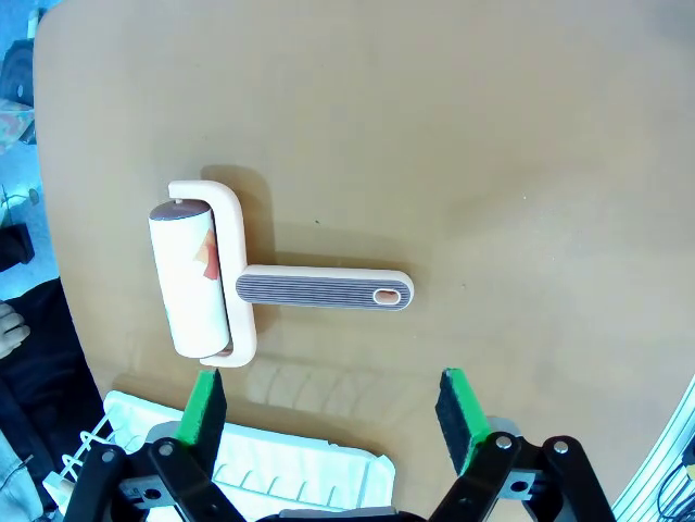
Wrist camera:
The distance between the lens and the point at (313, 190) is 9.2 inches.
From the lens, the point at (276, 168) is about 9.1 inches away.
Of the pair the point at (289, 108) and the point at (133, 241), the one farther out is the point at (133, 241).
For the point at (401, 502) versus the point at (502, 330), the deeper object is the point at (401, 502).
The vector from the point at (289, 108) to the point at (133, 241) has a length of 6.4 inches.
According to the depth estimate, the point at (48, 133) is 9.8 inches from the camera.
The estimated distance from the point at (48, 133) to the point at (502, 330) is 15.4 inches.
